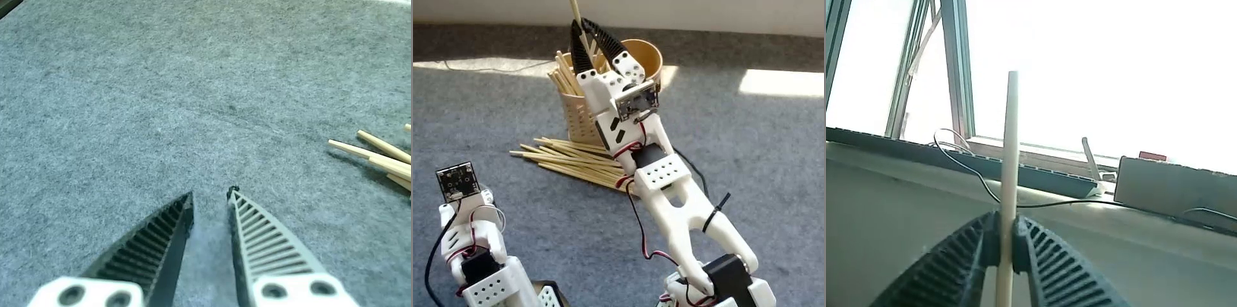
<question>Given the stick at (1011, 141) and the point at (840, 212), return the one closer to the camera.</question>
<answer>Of the point at (840, 212) and the stick at (1011, 141), the one nearer the lens is the stick at (1011, 141).</answer>
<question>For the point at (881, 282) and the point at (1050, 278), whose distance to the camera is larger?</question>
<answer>Comparing how far the point at (881, 282) and the point at (1050, 278) are from the camera, the farther is the point at (881, 282).</answer>
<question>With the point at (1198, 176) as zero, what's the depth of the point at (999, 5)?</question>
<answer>The point at (999, 5) is more remote from the camera than the point at (1198, 176) by 0.527 metres.</answer>
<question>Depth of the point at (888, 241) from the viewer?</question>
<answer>From the lens, the point at (888, 241) is about 0.543 metres away.</answer>
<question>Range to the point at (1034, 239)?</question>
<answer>In camera coordinates, the point at (1034, 239) has a depth of 0.112 metres.</answer>
